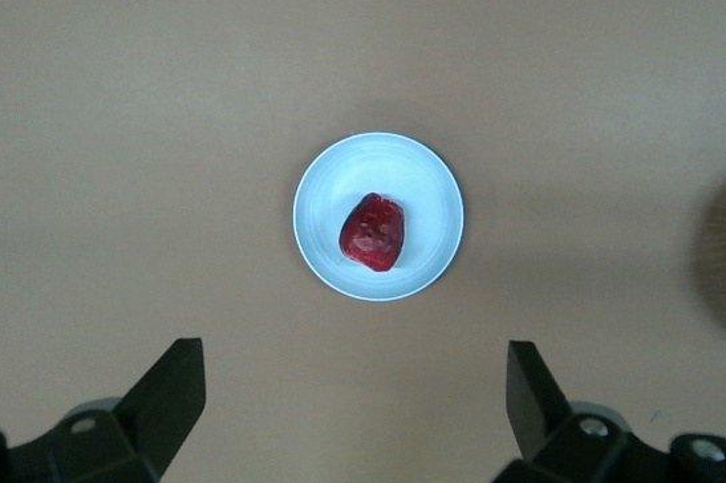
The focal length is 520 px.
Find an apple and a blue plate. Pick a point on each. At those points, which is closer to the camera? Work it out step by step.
Apple: at (373, 231), depth ≈ 54.1 cm
Blue plate: at (426, 187), depth ≈ 61.3 cm
Comparison: 54.1 < 61.3
Closer to the camera: apple
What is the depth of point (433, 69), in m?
0.61
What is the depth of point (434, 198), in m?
0.61
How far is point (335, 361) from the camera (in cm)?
64.2
